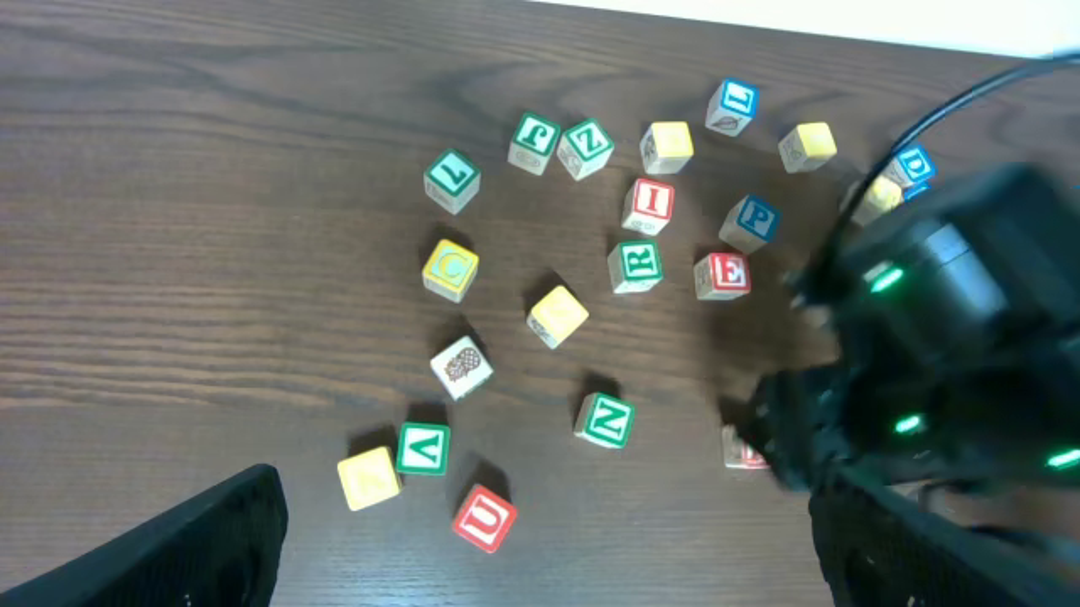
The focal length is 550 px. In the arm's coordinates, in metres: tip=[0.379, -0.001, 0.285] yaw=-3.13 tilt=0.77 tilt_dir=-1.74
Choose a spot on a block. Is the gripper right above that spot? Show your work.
Block: at (365, 471)
Going straight down, the gripper lands at: (466, 476)
Error right in the image ≈ -0.063 m
Error up in the image ≈ 0.003 m
Image right, in the arm's axes = (cos(yaw), sin(yaw)) = (cos(-3.13), sin(-3.13)) = (-1.000, -0.012)
Image up, in the arm's axes = (-sin(yaw), cos(yaw)) = (0.012, -1.000)
Move = error right * image right + error up * image up = -0.063 * (-1.000, -0.012) + 0.003 * (0.012, -1.000) = (0.063, -0.002) m
New position = tip + move = (0.379, -0.001) + (0.063, -0.002) = (0.442, -0.003) m
Distance to move = sqrt(0.063^2 + (-0.002)^2) = 0.063 m
Lined up (within 0.02 m)? 0.063 >= 0.02, so no
